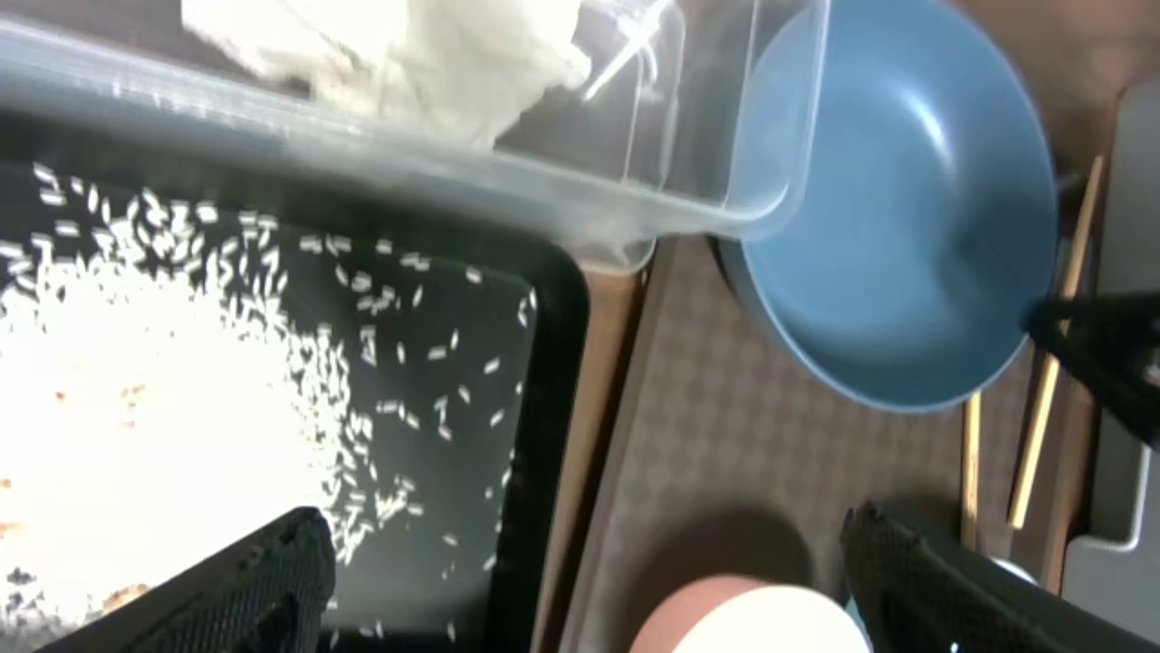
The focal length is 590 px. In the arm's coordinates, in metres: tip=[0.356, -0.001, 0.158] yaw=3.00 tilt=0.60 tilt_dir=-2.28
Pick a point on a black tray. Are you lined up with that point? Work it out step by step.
Black tray: at (396, 592)
Going straight down, the gripper lands at: (444, 421)
Error right in the image ≈ -0.018 m
Error up in the image ≈ -0.069 m
Image right, in the arm's axes = (cos(yaw), sin(yaw)) = (cos(3.00), sin(3.00)) = (-0.990, 0.141)
Image up, in the arm's axes = (-sin(yaw), cos(yaw)) = (-0.141, -0.990)
Move = error right × image right + error up × image up = -0.018 × (-0.990, 0.141) + (-0.069) × (-0.141, -0.990) = (0.028, 0.066) m
New position = tip + move = (0.356, -0.001) + (0.028, 0.066) = (0.384, 0.065) m
Length of the move = √(0.028² + 0.066²) = 0.072 m
Lined up (within 0.02 m)? 0.072 ≥ 0.02, so no
